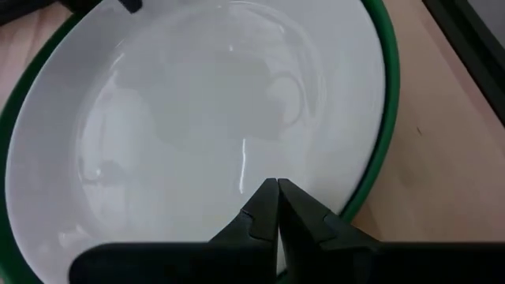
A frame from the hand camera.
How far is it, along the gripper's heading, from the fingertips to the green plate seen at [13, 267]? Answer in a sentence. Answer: To be level with the green plate seen at [13, 267], the gripper must still advance 1.2 cm.
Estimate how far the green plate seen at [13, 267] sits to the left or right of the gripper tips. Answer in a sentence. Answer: The lateral move that lines the hand up with the green plate seen at [13, 267] is 14.4 cm left.
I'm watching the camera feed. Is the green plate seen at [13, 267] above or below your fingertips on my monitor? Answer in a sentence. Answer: The green plate seen at [13, 267] appears below the fingertips in the 2D image.
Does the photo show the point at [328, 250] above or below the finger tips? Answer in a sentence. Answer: In the photo, the point at [328, 250] is below the finger tips.
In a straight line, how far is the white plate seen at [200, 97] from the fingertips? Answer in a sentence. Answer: The distance separating the white plate seen at [200, 97] from the fingertips is 8.3 cm.
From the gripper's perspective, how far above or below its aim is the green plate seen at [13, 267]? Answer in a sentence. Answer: The TCP, moving up or down in the tool frame to center on the green plate seen at [13, 267], needs to go 5.7 cm down.
